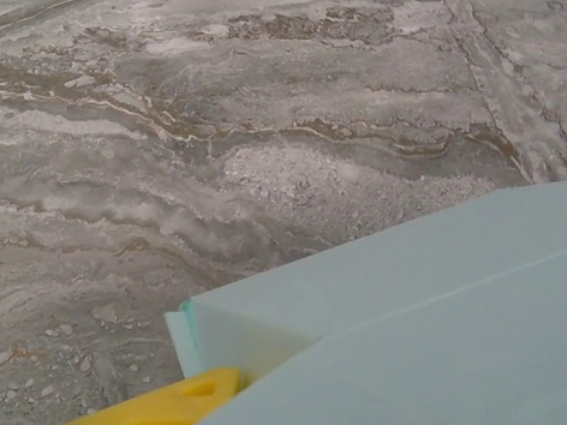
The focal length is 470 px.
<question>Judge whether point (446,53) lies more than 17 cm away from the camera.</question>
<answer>yes</answer>
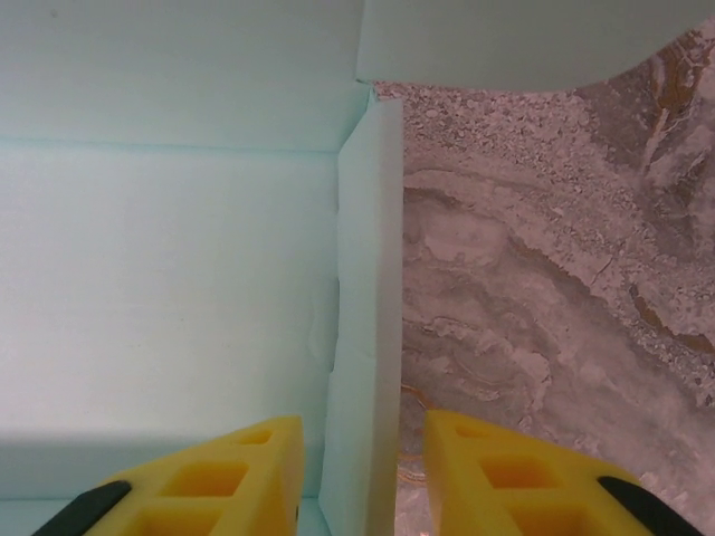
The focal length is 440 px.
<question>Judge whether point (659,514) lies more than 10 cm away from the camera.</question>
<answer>no</answer>
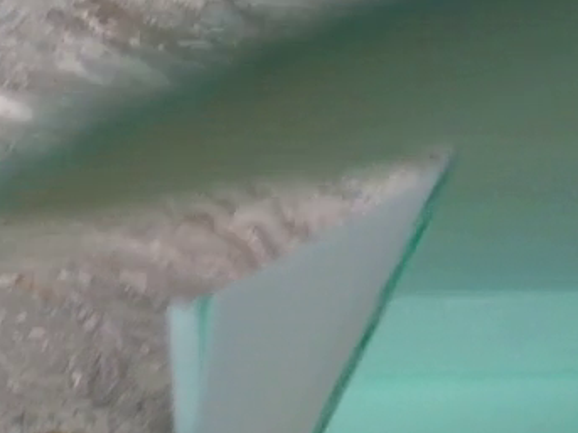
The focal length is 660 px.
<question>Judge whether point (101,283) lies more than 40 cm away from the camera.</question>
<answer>no</answer>
